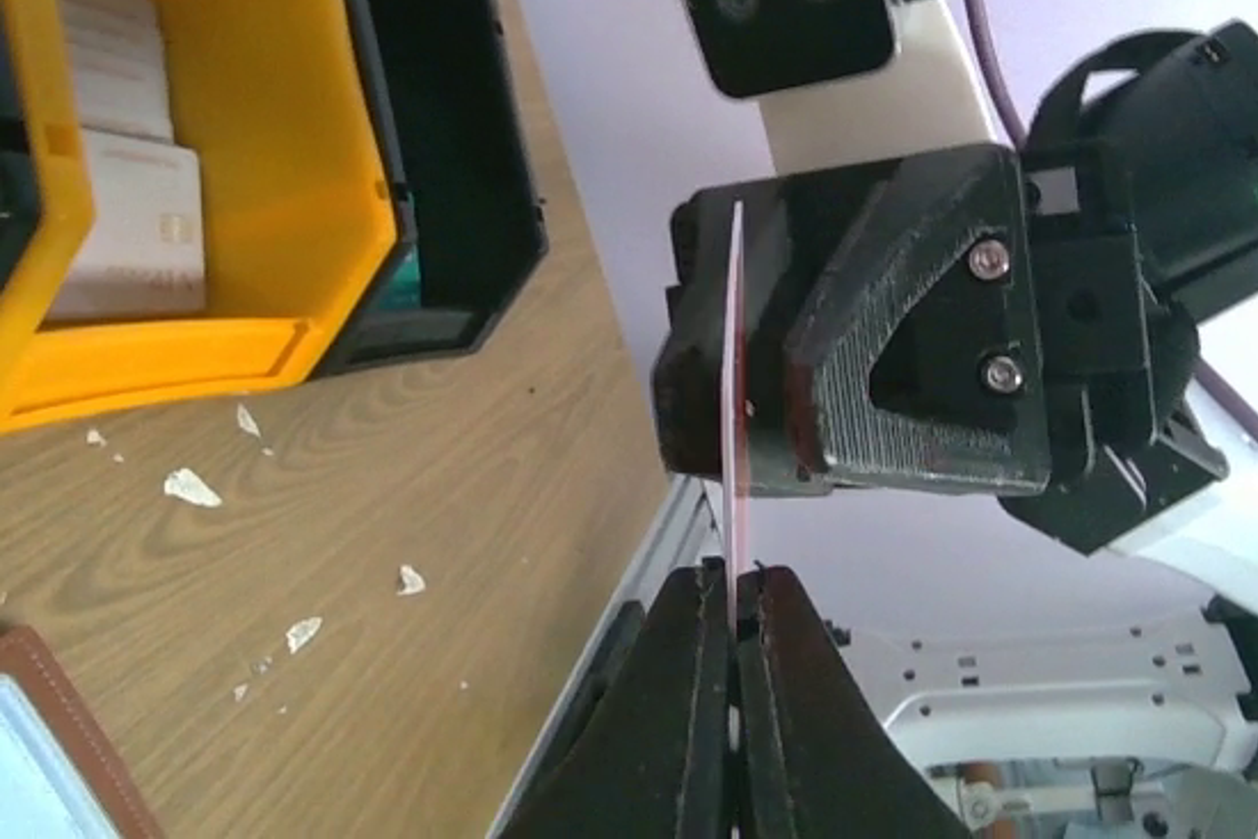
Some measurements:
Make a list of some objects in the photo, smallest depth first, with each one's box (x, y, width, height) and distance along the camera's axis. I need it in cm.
brown notebook: [0, 626, 162, 213], 24.5 cm
white box: [48, 130, 158, 190], 27.7 cm
white paper scrap: [162, 466, 62, 42], 28.9 cm
white paper scrap: [286, 617, 37, 37], 32.3 cm

